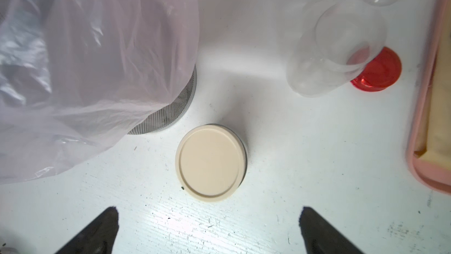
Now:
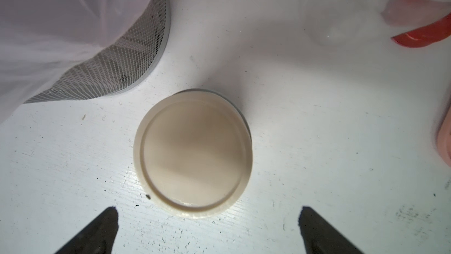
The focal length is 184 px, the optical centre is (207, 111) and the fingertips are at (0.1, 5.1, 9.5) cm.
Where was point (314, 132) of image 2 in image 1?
[305, 157]
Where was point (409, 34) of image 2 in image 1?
[363, 82]
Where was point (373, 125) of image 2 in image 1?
[352, 151]
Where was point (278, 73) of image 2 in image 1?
[273, 113]
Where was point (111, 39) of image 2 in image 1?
[172, 100]
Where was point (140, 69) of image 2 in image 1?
[177, 114]
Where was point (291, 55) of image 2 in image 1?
[280, 101]
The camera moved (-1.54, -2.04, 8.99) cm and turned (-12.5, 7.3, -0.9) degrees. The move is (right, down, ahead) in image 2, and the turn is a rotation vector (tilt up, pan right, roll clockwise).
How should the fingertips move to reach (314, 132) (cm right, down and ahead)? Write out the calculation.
In image 1: (305, 157)
Lens distortion: small
With the camera's turn undone = (305, 157) rotated by (12.5, -7.3, 0.9) degrees = (274, 116)
Parallax in x = 274 - 314 = -40 px
Pixels from centre = 274 - 207 = 67 px
Depth = (focal length × move right - pixels from centre × move ahead) / parallax = (184 × (-1.54) - 67 × 8.99) / (-40) = (-283.36 - 602.33) / (-40) = -885.69 / (-40) = 22.1 cm
Right of the camera = (x - centre x) × depth / focal length = (314 - 207) × 22.1 / 184 = 12.9 cm
Down from the camera = (y - centre y) × depth / focal length = (132 - 111) × 22.1 / 184 = 2.5 cm
Offset = (right, down, depth) - fingertips = (12.9, 2.5, 22.1) - (0.1, 5.1, 9.5) = (12.8, -2.6, 12.6) cm
Between the fingers? no
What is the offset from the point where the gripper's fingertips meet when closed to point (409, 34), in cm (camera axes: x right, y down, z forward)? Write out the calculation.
In image 1: (363, 82)
Lens distortion: small
With the camera's turn undone = (363, 82) rotated by (12.5, -7.3, 0.9) degrees = (334, 46)
Parallax in x = 334 - 409 = -75 px
Pixels from centre = 334 - 207 = 127 px
Depth = (focal length × move right - pixels from centre × move ahead) / parallax = (184 × (-1.54) - 127 × 8.99) / (-75) = (-283.36 - 1141.73) / (-75) = -1425.09 / (-75) = 19.0 cm
Right of the camera ≈ 21.0 cm
Down from the camera ≈ -7.4 cm
Offset = (right, down, depth) - fingertips = (21.0, -7.4, 19.0) - (0.1, 5.1, 9.5) = (20.9, -12.5, 9.5) cm
Between the fingers? no
